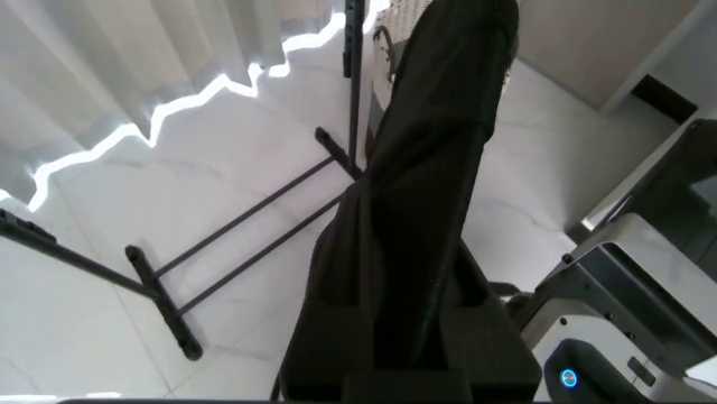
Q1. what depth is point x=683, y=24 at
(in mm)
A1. Roughly 1135 millimeters from the viewpoint.

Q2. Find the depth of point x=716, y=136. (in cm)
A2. 43.4 centimeters, roughly.

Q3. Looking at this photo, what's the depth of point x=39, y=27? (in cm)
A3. Roughly 87.7 centimeters.

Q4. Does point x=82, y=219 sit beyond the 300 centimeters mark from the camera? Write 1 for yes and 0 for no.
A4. 0

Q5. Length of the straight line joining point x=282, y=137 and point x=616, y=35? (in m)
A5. That's roughly 1.230 meters.

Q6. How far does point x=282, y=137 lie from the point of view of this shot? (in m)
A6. Roughly 1.311 meters.

